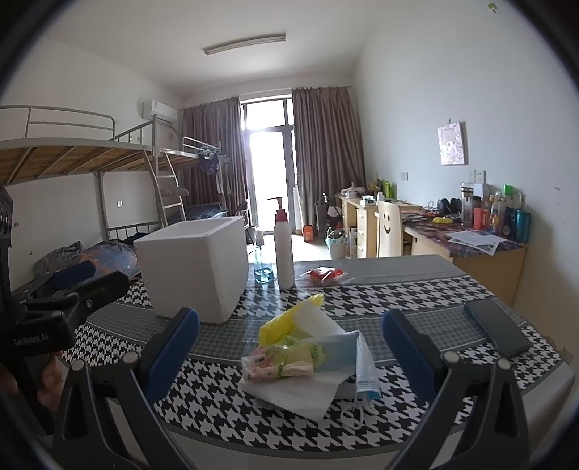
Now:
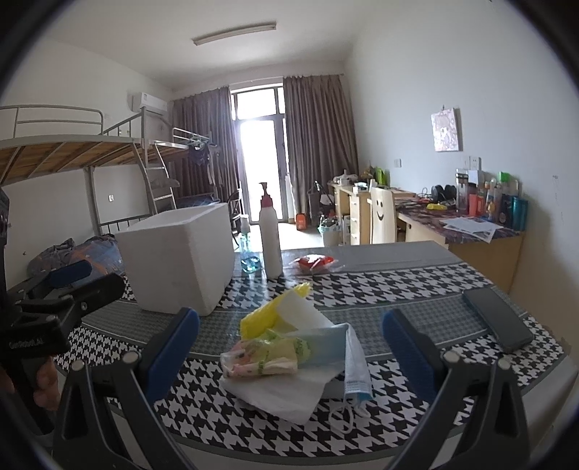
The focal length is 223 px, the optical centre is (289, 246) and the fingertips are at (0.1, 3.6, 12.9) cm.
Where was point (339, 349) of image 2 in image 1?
[351, 354]
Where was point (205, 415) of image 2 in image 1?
[224, 415]
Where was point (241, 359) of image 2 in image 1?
[261, 363]
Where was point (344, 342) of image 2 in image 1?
[355, 348]
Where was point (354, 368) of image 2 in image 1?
[365, 370]
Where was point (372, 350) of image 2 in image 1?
[379, 356]
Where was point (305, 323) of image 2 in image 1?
[319, 331]
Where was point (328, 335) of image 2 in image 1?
[340, 341]
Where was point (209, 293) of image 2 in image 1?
[226, 302]
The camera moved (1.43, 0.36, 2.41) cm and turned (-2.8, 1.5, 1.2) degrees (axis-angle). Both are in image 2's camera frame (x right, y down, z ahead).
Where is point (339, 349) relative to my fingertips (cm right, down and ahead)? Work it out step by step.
In image 1: (351, 354)
Lens distortion: too large to triangulate
Estimated depth: about 21.7 cm
Right of the camera: about 5.4 cm
Down from the camera: about 11.1 cm
From the fingertips = (right, down, depth) - fingertips = (5.4, 11.1, 21.7) - (0.1, 3.6, 12.9) = (5.3, 7.5, 8.8) cm
Between the fingers? no
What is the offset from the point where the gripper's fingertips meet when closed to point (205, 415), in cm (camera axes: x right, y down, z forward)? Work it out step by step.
In image 1: (224, 415)
Lens distortion: too large to triangulate
Estimated depth: about 16.5 cm
Right of the camera: about -8.7 cm
Down from the camera: about 17.3 cm
From the fingertips = (right, down, depth) - fingertips = (-8.7, 17.3, 16.5) - (0.1, 3.6, 12.9) = (-8.8, 13.7, 3.6) cm
Between the fingers? no
